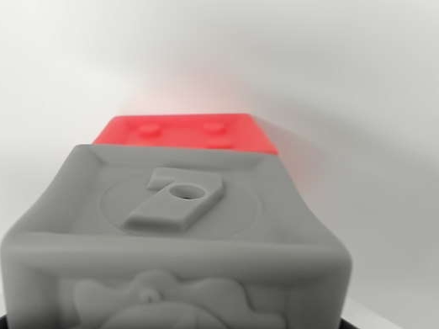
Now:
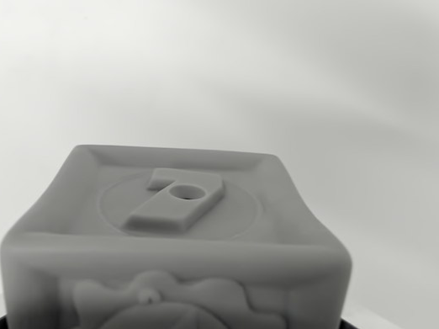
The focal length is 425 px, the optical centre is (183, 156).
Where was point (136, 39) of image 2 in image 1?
out of view
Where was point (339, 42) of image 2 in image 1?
out of view
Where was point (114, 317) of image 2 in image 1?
moved
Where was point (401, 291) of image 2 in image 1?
out of view
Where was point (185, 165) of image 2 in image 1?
moved
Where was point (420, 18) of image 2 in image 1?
out of view
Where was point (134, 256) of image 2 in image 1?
moved
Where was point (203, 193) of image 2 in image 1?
moved
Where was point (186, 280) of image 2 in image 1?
moved
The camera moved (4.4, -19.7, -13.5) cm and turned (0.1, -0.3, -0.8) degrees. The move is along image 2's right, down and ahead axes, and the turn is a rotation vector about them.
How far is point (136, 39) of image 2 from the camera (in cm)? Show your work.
Match in image 1: out of view, so can't triangulate
Depth: about 22.8 cm
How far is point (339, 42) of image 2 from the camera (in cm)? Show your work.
Match in image 1: out of view, so can't triangulate
Depth: about 22.8 cm
